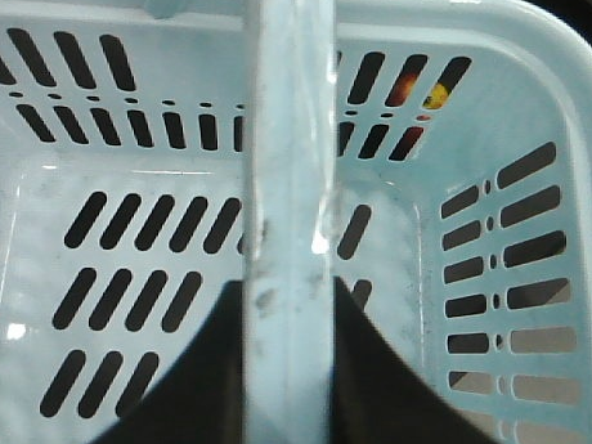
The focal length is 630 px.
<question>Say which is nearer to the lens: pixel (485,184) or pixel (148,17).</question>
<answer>pixel (148,17)</answer>
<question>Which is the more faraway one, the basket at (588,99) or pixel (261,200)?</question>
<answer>the basket at (588,99)</answer>
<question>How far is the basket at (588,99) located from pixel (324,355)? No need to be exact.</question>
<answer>7 inches</answer>
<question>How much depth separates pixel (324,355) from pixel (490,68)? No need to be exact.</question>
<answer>6 inches</answer>
